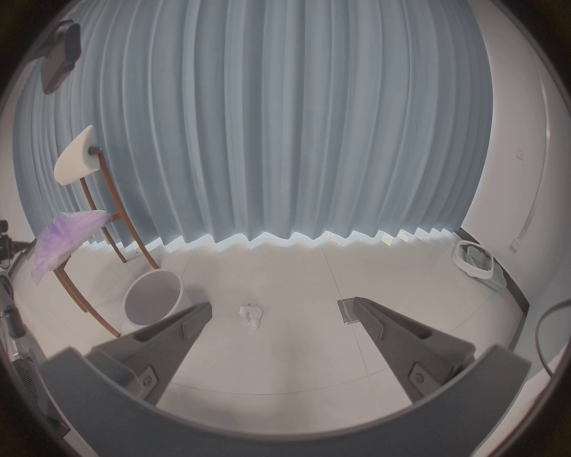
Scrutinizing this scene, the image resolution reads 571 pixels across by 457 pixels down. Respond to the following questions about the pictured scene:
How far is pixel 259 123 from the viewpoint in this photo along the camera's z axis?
621mm

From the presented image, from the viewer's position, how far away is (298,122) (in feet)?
1.96

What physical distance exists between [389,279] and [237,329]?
0.77 metres

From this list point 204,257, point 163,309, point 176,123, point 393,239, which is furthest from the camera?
point 393,239

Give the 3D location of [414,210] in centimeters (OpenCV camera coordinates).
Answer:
(87.8, -12.5, 85.3)

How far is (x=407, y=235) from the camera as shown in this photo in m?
0.98

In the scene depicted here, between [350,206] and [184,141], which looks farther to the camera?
[350,206]

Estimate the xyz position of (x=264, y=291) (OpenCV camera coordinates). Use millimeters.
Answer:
(-92, 283, 671)

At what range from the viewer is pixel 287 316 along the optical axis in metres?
0.57

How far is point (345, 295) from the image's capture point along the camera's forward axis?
0.65 m

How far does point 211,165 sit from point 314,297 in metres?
0.79

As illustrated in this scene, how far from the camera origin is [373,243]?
93.7cm

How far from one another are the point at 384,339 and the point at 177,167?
3.082 feet

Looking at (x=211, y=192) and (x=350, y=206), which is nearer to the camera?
(x=211, y=192)

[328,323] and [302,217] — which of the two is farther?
[302,217]

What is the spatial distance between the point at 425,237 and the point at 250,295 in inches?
52.96

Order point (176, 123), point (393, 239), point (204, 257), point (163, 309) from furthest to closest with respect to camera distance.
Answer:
point (393, 239) > point (204, 257) > point (176, 123) > point (163, 309)

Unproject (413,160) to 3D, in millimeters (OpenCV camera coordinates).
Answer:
(716, -381, 659)

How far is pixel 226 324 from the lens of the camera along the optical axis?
0.53 meters

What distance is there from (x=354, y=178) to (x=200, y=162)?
0.78 meters

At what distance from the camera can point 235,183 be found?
0.78 m

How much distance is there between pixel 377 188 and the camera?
0.78 m

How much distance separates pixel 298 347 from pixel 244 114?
36.63 inches
